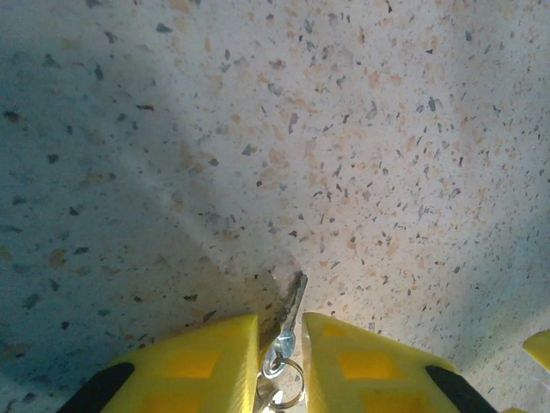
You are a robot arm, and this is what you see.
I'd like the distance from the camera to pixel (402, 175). Around 0.109 meters.
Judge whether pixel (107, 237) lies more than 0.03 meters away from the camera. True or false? True.
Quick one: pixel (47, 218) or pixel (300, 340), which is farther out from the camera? Pixel (300, 340).
